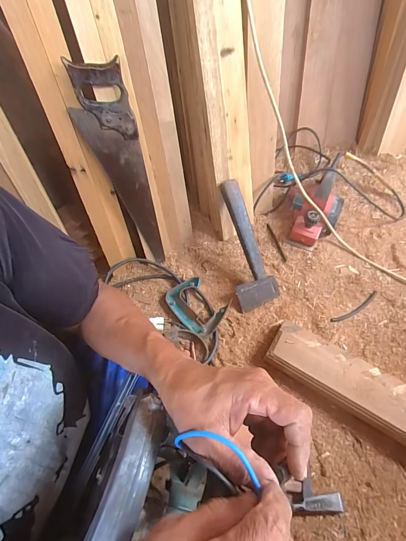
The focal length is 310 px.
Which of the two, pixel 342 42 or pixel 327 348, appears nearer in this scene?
pixel 327 348

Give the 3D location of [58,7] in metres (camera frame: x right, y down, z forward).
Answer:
(-0.218, -0.397, 0.468)

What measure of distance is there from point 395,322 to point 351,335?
0.416 feet

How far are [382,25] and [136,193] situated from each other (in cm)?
103.7

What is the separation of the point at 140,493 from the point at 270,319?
620 millimetres

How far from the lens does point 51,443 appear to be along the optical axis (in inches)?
14.15

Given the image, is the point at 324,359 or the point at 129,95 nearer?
the point at 129,95

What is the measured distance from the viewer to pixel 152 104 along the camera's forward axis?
622 millimetres

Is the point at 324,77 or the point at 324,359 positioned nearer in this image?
the point at 324,359

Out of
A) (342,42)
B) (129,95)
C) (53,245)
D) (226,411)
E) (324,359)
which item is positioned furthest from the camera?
(342,42)

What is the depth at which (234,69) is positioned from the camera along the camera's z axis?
682 mm

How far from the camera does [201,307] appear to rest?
840 mm

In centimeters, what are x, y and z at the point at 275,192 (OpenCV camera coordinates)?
(24.2, -26.2, 103.9)

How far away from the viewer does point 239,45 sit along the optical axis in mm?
660

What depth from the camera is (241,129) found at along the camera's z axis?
2.489 ft

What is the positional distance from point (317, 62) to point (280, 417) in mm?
1167

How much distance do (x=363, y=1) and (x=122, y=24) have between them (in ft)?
3.109

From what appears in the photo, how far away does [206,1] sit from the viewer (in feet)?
1.928

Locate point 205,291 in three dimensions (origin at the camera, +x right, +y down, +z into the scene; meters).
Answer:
(0.008, 0.059, 0.879)

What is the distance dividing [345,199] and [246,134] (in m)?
0.466

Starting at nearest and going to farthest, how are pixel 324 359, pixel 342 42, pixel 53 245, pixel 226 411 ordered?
1. pixel 226 411
2. pixel 53 245
3. pixel 324 359
4. pixel 342 42

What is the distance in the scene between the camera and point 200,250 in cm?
91.4

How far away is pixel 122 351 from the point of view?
0.358m
